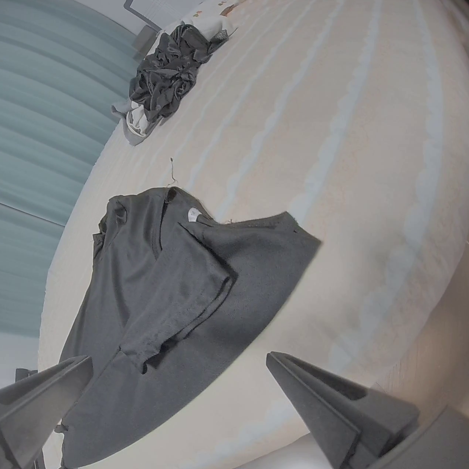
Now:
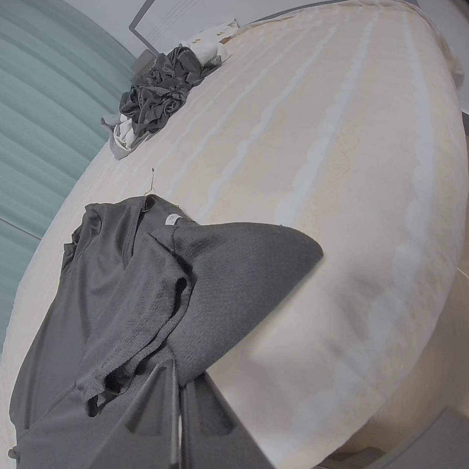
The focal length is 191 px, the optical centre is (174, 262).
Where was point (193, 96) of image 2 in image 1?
[203, 76]
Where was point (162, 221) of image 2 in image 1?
[185, 213]
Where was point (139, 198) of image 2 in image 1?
[162, 189]
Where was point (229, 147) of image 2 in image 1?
[245, 139]
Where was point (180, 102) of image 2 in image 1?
[190, 82]
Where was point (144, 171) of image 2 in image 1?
[163, 160]
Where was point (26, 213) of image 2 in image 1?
[46, 202]
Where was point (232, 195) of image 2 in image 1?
[249, 192]
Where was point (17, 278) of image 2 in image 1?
[45, 265]
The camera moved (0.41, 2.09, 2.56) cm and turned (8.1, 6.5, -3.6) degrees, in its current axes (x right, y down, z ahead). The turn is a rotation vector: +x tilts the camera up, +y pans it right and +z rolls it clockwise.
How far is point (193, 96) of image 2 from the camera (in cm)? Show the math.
Match in image 1: (203, 76)
Lens distortion: too large to triangulate
Depth by eye ≈ 35.8 cm
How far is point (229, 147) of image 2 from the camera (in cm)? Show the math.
Match in image 1: (245, 139)
Lens distortion: too large to triangulate
Depth by eye ≈ 18.8 cm
